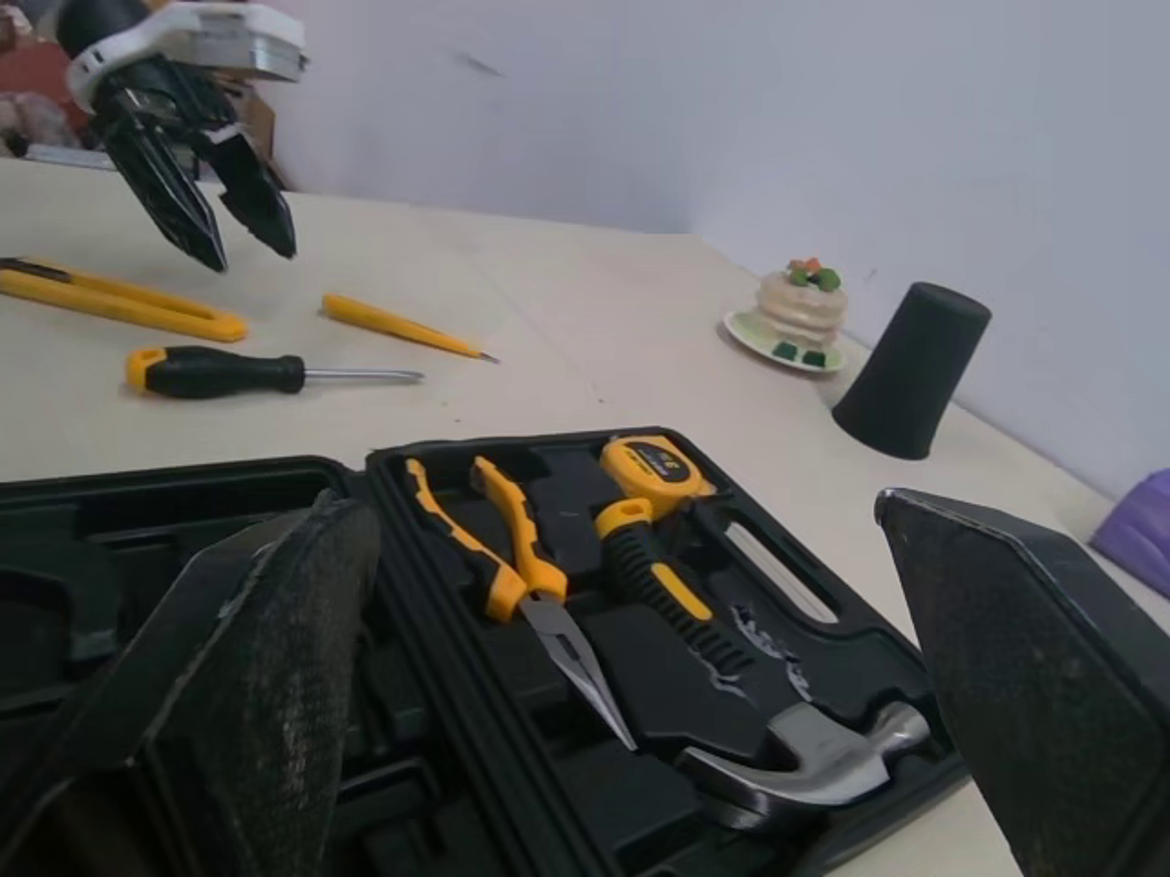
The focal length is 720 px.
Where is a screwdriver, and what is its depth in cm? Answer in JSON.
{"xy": [180, 373], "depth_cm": 35.8}
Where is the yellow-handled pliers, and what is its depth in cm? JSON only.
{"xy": [531, 585], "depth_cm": 28.0}
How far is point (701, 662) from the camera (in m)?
0.27
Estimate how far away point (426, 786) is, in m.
0.21
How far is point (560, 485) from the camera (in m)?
0.34
